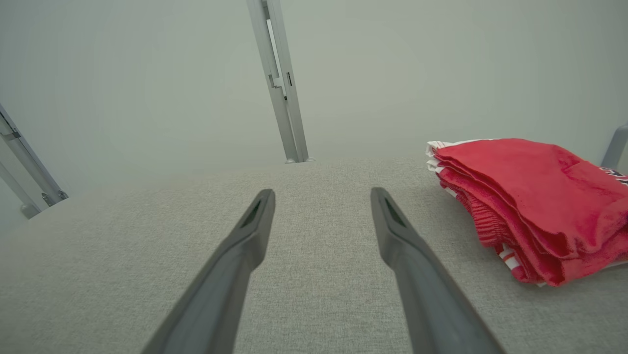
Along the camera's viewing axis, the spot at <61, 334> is 21.9 cm out.
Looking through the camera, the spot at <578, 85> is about 59.7 cm away.
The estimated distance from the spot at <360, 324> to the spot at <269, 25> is 68.4 cm.
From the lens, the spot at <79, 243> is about 34.2 cm away.
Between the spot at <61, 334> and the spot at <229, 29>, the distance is 67.9 cm.
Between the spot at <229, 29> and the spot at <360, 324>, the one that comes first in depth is the spot at <360, 324>.
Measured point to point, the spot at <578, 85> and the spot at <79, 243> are 111.9 cm apart.
